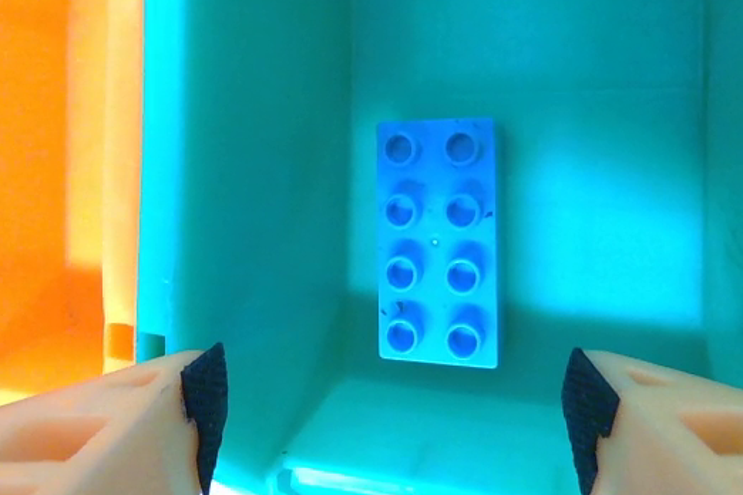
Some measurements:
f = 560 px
After a top-bottom mirror of this image, would the part of the green bin located at (248, 104) sit in the right or left half?

left

If a curtain were drawn across the photo starting from the left edge, would the green bin located at (248, 104) be hidden before the centre is?

yes

